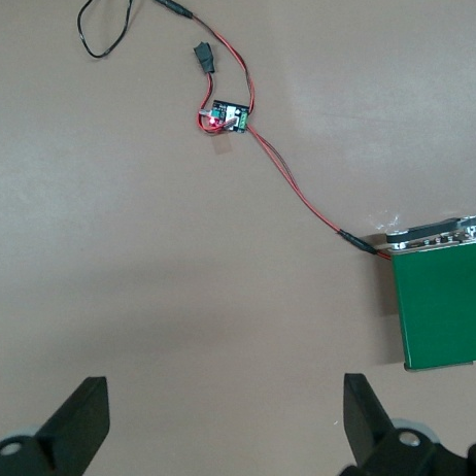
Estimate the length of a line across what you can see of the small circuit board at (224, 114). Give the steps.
Physical span ≈ 4.8 cm
Edges: (210, 112), (246, 119)
Apparent span = sqrt((246 - 210)^2 + (119 - 112)^2) = 37 px
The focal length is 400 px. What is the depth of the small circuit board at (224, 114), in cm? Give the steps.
Depth = focal length * physical span / apparent span = 400 * 4.8 / 37 = 51.9 cm
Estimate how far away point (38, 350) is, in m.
0.596
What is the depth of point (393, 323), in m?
0.563
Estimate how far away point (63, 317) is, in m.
0.587
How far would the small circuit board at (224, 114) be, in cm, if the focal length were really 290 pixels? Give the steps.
Depth = focal length * physical span / apparent span = 290 * 4.8 / 37 = 37.6 cm
